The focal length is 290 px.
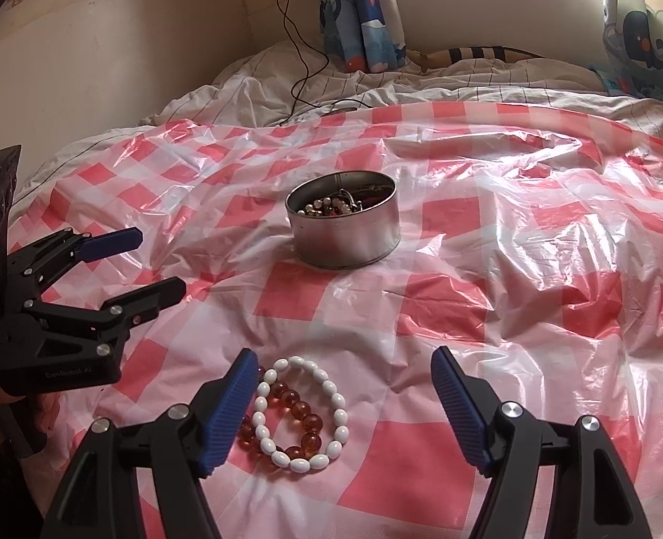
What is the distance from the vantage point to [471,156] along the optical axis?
0.33 m

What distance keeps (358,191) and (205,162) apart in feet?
1.20

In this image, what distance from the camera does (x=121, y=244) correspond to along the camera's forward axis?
0.18 m

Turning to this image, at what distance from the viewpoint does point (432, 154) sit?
34.3cm

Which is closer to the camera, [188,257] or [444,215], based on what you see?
[444,215]

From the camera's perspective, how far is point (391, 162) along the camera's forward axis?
34.6cm

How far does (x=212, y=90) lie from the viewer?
59.6cm

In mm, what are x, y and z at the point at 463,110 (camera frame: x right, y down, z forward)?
(219, -272, 409)

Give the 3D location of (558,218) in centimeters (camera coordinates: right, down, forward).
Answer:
(20.0, -4.8, 19.9)

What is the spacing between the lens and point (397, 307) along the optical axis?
7.33 inches

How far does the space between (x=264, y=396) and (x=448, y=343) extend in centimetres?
11.6

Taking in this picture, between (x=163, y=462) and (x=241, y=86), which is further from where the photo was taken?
(x=241, y=86)

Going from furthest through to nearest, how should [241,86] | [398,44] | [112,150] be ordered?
[398,44], [241,86], [112,150]

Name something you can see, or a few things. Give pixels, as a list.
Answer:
- white bead bracelet (329, 412)
- amber bead bracelet (302, 410)
- black charger cable (306, 77)

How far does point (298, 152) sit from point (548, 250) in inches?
14.59

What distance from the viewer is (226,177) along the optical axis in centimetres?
41.2

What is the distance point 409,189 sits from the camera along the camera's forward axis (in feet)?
0.99

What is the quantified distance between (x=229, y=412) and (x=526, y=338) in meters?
0.17
